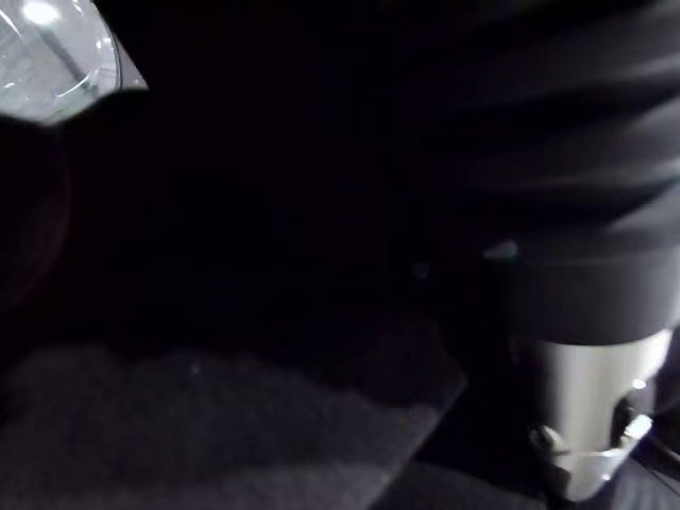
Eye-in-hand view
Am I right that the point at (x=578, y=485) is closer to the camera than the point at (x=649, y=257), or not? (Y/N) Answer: N
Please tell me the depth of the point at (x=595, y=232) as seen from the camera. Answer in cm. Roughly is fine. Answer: approximately 6 cm
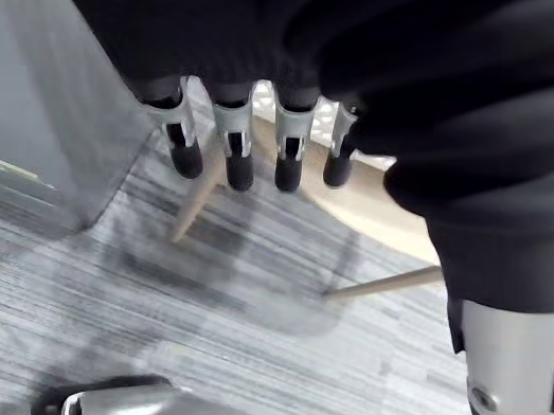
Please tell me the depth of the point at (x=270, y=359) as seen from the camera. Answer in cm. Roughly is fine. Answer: approximately 58 cm
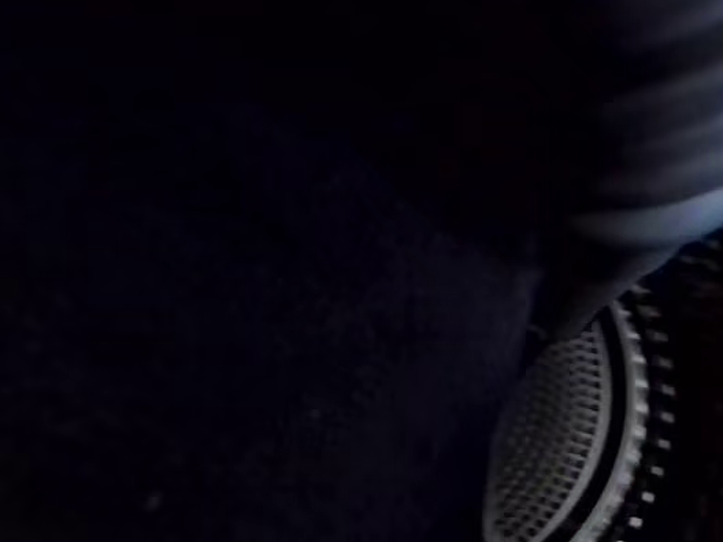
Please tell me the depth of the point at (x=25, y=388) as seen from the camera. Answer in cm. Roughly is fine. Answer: approximately 4 cm
